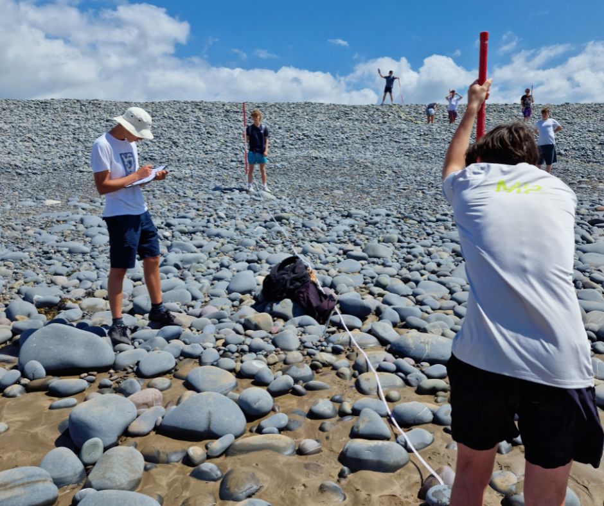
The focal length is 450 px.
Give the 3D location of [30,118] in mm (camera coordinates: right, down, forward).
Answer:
(-11103, -5506, 18375)

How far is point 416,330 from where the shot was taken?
161 inches

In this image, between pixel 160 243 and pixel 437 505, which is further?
pixel 160 243

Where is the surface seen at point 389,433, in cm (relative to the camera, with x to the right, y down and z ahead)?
(50, 104, 259)

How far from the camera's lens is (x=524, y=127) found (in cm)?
164

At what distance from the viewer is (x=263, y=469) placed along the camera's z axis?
7.70 ft

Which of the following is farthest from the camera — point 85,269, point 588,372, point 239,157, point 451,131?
point 451,131

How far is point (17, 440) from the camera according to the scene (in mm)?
2619

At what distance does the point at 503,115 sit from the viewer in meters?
20.1

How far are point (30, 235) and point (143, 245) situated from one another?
161 inches

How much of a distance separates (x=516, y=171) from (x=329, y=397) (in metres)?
2.06

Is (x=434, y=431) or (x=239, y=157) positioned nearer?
(x=434, y=431)

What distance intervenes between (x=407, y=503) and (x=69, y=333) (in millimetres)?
2664

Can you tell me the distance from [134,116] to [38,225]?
4966 millimetres

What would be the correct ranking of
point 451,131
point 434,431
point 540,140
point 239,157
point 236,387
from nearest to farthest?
point 434,431, point 236,387, point 540,140, point 239,157, point 451,131

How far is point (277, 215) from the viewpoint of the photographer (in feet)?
25.7

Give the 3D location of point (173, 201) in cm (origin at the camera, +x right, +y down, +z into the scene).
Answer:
(-262, -105, 913)

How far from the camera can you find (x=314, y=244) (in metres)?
6.56

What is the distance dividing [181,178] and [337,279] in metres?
7.65

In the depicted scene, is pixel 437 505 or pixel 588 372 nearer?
pixel 588 372

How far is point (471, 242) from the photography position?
1480mm

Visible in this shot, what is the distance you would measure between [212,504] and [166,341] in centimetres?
185

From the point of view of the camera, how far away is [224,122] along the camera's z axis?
18781mm
